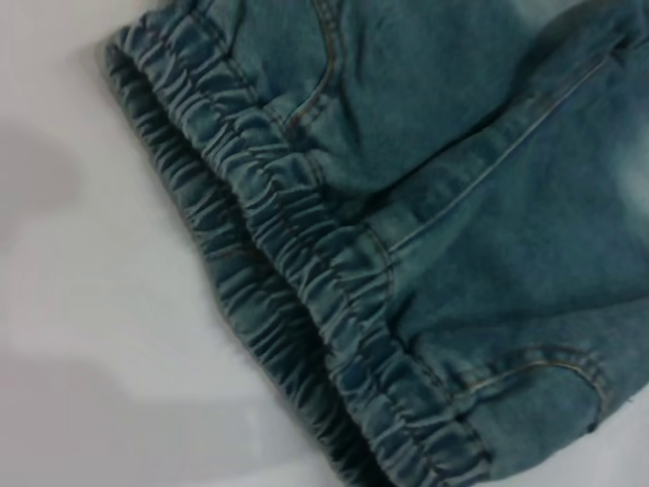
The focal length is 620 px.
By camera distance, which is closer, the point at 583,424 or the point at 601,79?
the point at 583,424

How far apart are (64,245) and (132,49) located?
0.09 meters

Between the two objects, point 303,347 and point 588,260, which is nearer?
point 303,347

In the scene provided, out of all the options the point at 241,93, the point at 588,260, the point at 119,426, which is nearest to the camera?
the point at 119,426

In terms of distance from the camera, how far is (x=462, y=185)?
0.32 m

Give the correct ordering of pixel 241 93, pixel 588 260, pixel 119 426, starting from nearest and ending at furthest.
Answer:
pixel 119 426
pixel 241 93
pixel 588 260

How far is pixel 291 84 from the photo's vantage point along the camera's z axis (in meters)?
0.30

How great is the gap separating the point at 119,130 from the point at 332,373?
0.14m

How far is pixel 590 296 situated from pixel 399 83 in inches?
6.40

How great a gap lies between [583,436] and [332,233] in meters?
0.18

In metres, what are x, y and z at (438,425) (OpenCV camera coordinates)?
(0.054, 0.080, 0.278)

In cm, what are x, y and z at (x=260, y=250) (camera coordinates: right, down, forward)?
(-2.5, 0.2, 27.4)

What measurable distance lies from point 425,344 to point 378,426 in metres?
0.05

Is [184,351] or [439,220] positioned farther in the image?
[439,220]

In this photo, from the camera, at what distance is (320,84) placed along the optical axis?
0.31m

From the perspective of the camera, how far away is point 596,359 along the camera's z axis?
1.063ft

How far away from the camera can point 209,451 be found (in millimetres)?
254

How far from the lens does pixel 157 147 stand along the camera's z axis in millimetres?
270

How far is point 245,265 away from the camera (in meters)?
0.27

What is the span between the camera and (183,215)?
0.891 ft

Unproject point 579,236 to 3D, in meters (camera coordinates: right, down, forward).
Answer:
(0.152, -0.006, 0.361)

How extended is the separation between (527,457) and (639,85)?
0.825 feet

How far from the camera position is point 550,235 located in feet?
1.16
